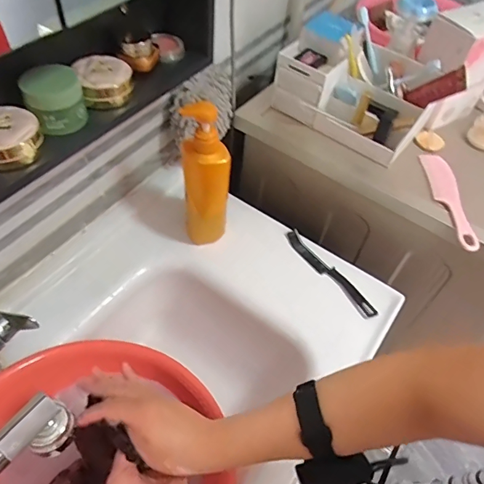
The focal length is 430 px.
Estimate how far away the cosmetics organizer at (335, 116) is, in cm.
77.2
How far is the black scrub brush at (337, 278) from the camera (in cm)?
75.5
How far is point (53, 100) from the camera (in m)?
0.461
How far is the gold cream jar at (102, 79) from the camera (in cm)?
54.1
